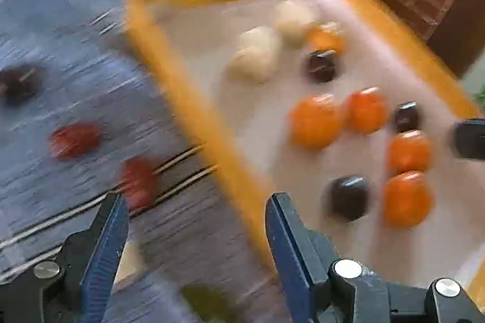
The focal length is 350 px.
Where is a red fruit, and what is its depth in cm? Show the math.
Position in the image: (138, 181)
Endpoints: (130, 157), (150, 208)
Apparent size = sqrt((150 - 130)^2 + (208 - 157)^2) = 55 px
True size ≈ 3.0 cm
Distance = focal length * true size / apparent size = 350 * 3.0 / 55 = 19.1 cm
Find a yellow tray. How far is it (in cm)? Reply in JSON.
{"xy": [177, 92], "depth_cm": 21.4}
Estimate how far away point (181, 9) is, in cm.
28.8
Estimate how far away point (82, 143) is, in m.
0.19
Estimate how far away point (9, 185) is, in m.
0.18
